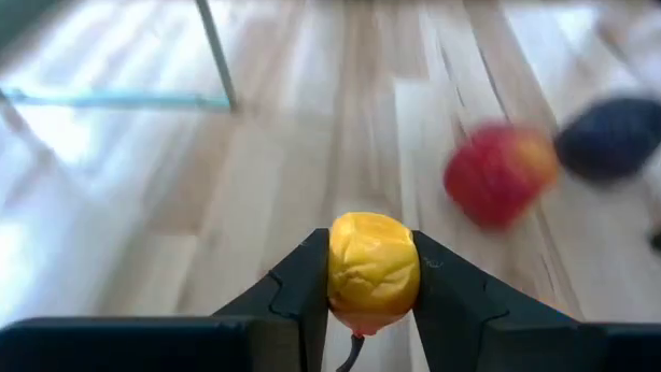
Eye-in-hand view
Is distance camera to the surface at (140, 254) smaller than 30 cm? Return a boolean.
True
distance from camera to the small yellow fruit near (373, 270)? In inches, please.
3.4
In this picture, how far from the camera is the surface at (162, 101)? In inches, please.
12.6
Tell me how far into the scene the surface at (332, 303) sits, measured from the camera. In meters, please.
0.089
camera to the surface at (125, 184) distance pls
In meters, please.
0.258
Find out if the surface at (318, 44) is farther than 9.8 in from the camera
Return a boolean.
True
